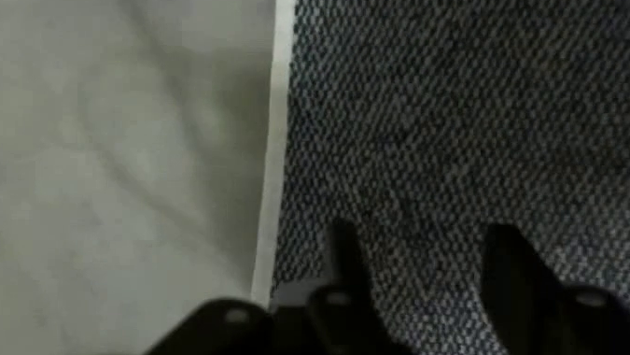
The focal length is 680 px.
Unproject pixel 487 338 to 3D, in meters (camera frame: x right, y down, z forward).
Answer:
(0.062, 0.058, 0.244)

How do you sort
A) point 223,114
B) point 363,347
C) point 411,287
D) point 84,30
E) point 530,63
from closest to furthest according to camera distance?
point 363,347 → point 530,63 → point 411,287 → point 223,114 → point 84,30

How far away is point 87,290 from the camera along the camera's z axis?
30.8 centimetres

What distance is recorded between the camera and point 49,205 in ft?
1.026

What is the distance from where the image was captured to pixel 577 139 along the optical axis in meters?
0.225

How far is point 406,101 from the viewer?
249 mm

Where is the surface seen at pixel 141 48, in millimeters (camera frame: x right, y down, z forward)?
(-74, -55, 290)

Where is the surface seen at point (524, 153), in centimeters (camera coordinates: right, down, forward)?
(7.1, -0.8, 23.3)

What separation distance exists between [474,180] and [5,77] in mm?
219

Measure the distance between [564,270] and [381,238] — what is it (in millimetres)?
64

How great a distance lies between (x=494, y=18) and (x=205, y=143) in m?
0.122

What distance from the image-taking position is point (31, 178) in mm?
315

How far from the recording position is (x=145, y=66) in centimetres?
29.0

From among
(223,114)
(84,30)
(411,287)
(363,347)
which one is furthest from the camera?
(84,30)

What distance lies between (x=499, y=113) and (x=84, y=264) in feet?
0.633

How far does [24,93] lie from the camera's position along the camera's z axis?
313mm

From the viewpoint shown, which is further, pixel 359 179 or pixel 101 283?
pixel 101 283

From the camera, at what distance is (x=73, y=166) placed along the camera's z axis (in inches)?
12.07

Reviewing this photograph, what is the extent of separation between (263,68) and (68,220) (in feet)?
0.386

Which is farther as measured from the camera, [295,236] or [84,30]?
[84,30]

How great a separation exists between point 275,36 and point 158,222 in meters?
0.094

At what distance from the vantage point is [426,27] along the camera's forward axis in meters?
0.245

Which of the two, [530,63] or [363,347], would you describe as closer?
[363,347]
